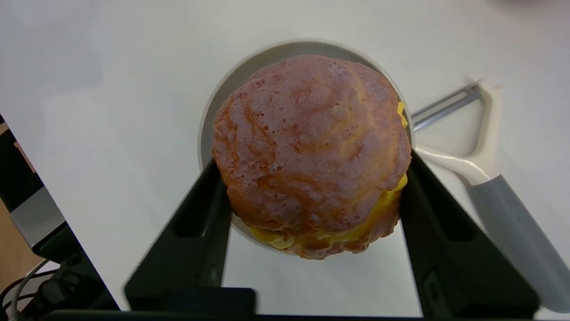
**The peeler located at (485, 178) and the bun located at (311, 152): which is further from the camera?
A) the bun
B) the peeler**
B) the peeler

**How much extra depth does point (40, 37) have over point (320, 200)?
A) 0.721 metres
B) 0.070 metres
C) 0.152 metres
D) 0.331 metres**
C) 0.152 metres

**Which has more distance from the camera: point (127, 170) or point (192, 261)?
A) point (127, 170)
B) point (192, 261)**
A) point (127, 170)

**How far into the scene is point (498, 65), counting from the camera?
A) 0.212 metres
B) 0.437 metres**
A) 0.212 metres

**the depth at point (144, 234)?
A) 0.323 metres
B) 0.216 metres**
B) 0.216 metres

